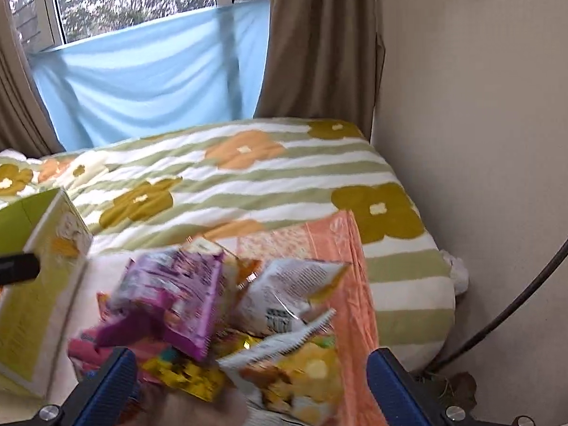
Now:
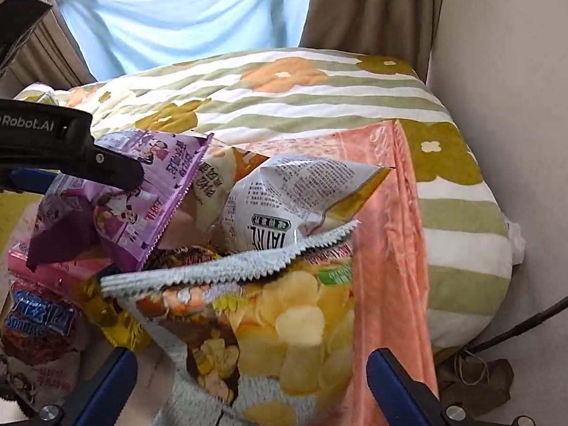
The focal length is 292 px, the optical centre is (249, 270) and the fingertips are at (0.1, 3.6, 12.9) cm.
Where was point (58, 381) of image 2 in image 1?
out of view
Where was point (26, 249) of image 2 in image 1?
[90, 338]
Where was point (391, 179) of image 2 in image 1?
[351, 268]
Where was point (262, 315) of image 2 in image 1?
[297, 367]
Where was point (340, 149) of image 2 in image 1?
[309, 239]
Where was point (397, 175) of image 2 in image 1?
[353, 264]
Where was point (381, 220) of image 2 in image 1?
[344, 295]
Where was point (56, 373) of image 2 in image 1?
out of view
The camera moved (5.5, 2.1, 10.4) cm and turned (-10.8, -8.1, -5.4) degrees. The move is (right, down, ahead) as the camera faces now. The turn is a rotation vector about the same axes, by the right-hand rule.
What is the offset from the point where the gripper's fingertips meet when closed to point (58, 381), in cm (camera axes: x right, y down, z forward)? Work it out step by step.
Same point in image 1: out of view, so can't triangulate
Depth ~ 17.4 cm
Right of the camera ~ -14.5 cm
Down from the camera ~ 8.4 cm
Offset = (right, down, depth) - fingertips = (-14.5, 8.4, 17.4) - (0.1, 3.6, 12.9) = (-14.6, 4.8, 4.5) cm
Would closing now pinch that exact spot? no
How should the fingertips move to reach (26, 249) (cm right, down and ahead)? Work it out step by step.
Same point in image 1: (90, 338)
Lens distortion: too large to triangulate
Depth ~ 19.1 cm
Right of the camera ~ -18.7 cm
Down from the camera ~ -1.8 cm
Offset = (right, down, depth) - fingertips = (-18.7, -1.8, 19.1) - (0.1, 3.6, 12.9) = (-18.8, -5.4, 6.2) cm
Would closing now pinch that exact spot? no
